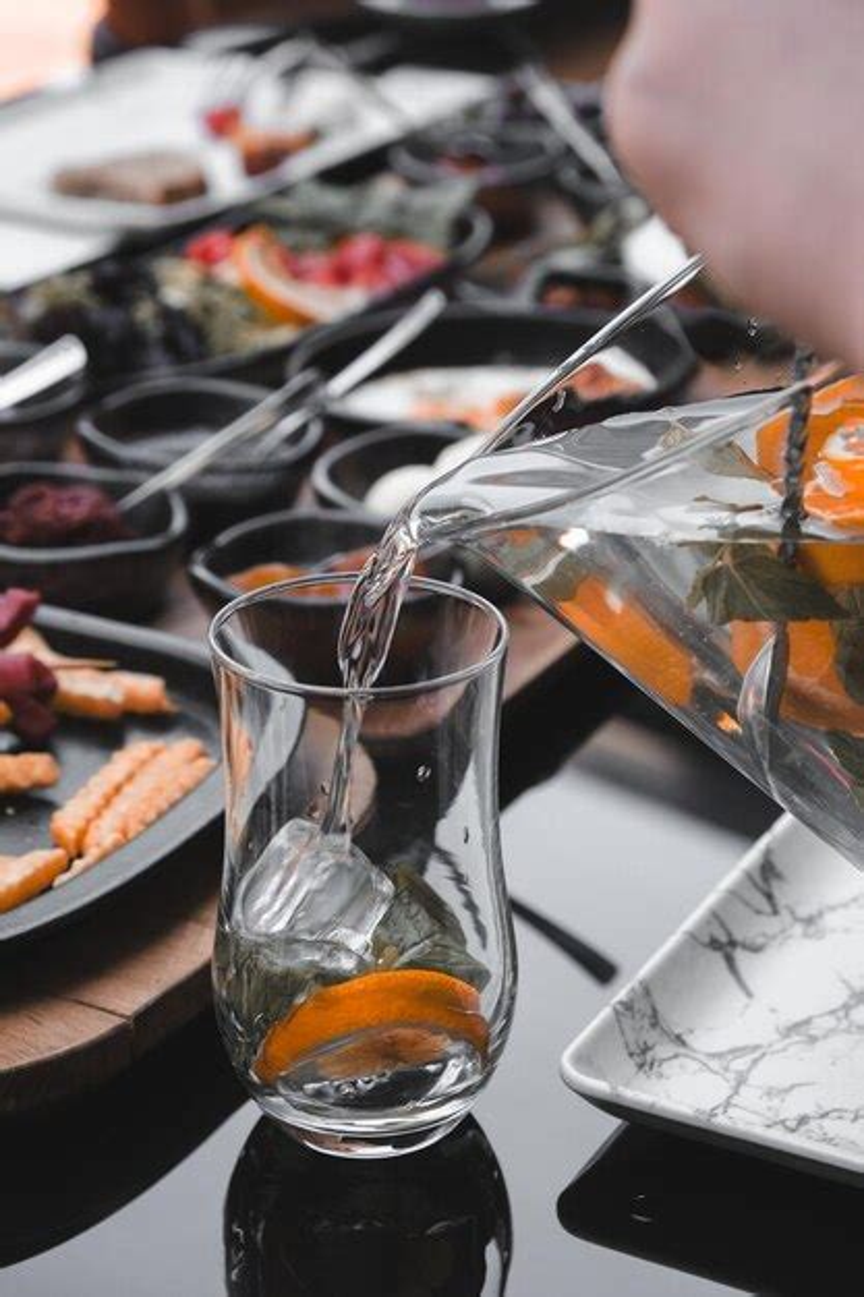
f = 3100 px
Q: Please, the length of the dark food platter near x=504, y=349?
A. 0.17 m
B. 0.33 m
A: A
